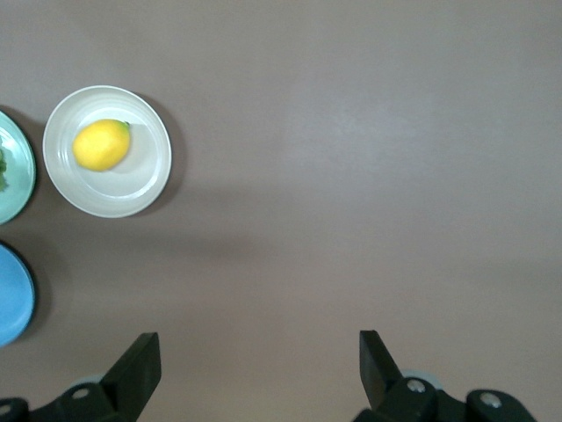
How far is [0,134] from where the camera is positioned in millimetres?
524

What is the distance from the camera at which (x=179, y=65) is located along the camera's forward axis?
51.1 centimetres

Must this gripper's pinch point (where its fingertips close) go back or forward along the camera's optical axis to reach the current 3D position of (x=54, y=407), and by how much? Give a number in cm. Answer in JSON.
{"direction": "back", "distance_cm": 6.4}

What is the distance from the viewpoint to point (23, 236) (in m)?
0.562

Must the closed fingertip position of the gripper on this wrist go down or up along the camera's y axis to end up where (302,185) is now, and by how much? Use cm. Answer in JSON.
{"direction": "up", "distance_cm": 10.3}

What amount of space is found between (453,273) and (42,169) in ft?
2.249

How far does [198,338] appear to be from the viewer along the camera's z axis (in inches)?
22.88

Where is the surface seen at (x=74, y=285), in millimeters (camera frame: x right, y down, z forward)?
(-356, 124, 574)

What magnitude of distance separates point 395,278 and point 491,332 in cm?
19.0

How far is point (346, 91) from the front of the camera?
0.510 m

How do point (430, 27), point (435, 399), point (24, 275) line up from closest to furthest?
point (435, 399) < point (430, 27) < point (24, 275)

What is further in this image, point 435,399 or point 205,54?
point 205,54

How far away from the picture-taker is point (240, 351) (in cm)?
58.2

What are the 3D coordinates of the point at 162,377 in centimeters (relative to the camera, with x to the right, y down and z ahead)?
(-21.3, 29.0, 59.1)

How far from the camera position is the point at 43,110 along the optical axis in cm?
52.8

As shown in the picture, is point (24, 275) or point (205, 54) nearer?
point (205, 54)

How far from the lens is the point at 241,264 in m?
0.558

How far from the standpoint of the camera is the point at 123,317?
0.580 m

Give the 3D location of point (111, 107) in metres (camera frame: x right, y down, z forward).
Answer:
(-0.263, -0.160, 0.516)

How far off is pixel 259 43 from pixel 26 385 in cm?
71.2

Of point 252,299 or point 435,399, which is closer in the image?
point 435,399

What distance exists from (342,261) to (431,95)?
0.289m

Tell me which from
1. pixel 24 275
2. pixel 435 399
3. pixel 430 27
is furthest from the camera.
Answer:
pixel 24 275

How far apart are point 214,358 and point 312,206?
1.026ft

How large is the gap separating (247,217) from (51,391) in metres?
0.481

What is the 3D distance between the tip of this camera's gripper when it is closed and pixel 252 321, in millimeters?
430

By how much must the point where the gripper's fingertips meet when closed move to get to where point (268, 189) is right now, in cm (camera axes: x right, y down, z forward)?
(-1.3, -9.6, 37.4)
